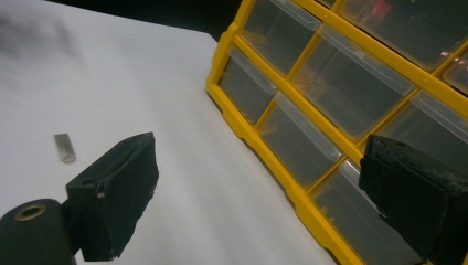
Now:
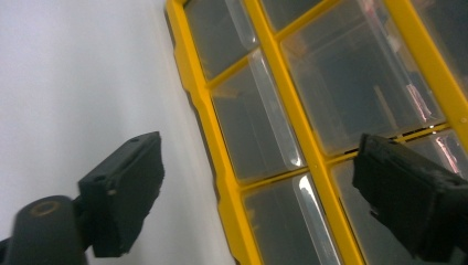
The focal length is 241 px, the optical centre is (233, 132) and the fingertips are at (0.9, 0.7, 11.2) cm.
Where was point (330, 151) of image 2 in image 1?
[356, 137]
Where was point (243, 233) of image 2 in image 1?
[323, 225]
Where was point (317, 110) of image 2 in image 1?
[335, 113]
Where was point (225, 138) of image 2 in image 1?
[281, 160]
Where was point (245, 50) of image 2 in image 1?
[270, 95]
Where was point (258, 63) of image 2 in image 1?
[282, 100]
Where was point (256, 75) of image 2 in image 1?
[284, 108]
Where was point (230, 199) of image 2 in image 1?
[302, 203]
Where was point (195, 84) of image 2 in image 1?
[246, 131]
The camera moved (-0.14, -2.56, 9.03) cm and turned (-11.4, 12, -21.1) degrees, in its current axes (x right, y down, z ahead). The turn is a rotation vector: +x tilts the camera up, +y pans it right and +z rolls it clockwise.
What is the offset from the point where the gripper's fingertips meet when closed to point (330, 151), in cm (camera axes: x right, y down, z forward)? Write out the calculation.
Match in image 1: (356, 137)
Lens distortion: small
Corrected for the turn = (356, 137) rotated by (11.4, -12, 21.1) degrees = (298, 123)
Parallax in x = 298 − 330 = -32 px
Pixels from centre = 298 − 233 = 65 px
Depth = (focal length × move right − pixels from centre × move ahead) / parallax = (241 × (-0.14) − 65 × 9.03) / (-32) = (-33.74 − 586.95) / (-32) = -620.69 / (-32) = 19.4 cm
Right of the camera = (x − centre x) × depth / focal length = (330 − 233) × 19.4 / 241 = 7.8 cm
Down from the camera = (y − centre y) × depth / focal length = (151 − 132) × 19.4 / 241 = 1.5 cm
From the fingertips = (right, down, depth) − fingertips = (7.8, 1.5, 19.4) − (0.9, 0.7, 11.2) = (6.9, 0.8, 8.2) cm
If I closed now, would that point be between the fingertips? no
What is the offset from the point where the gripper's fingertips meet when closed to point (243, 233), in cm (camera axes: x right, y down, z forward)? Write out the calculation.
Match in image 1: (323, 225)
Lens distortion: small
Corrected for the turn = (323, 225) rotated by (11.4, -12, 21.1) degrees = (239, 186)
Parallax in y = 186 − 233 = -47 px
Pixels from centre = 186 − 132 = 54 px
Depth = (focal length × move down − pixels from centre × move ahead) / parallax = (241 × (-2.56) − 54 × 9.03) / (-47) = (-616.96 − 487.62) / (-47) = -1104.58 / (-47) = 23.5 cm
Right of the camera = (x − centre x) × depth / focal length = (243 − 233) × 23.5 / 241 = 1.0 cm
Down from the camera = (y − centre y) × depth / focal length = (233 − 132) × 23.5 / 241 = 9.8 cm
From the fingertips = (right, down, depth) − fingertips = (1.0, 9.8, 23.5) − (0.9, 0.7, 11.2) = (0.1, 9.1, 12.3) cm
If I closed now, would that point be between the fingertips? no
